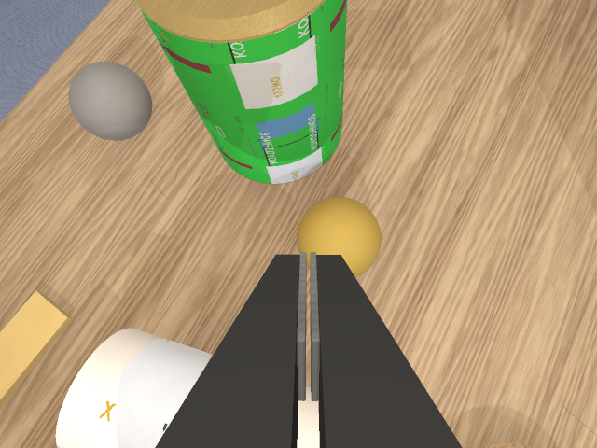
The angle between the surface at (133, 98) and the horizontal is 65°.
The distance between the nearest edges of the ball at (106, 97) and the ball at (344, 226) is 11.0 centimetres.
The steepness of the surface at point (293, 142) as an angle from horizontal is 90°.
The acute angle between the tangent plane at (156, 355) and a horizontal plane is 54°.
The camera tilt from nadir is 20°.
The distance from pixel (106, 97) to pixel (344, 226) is 14.1 centimetres.
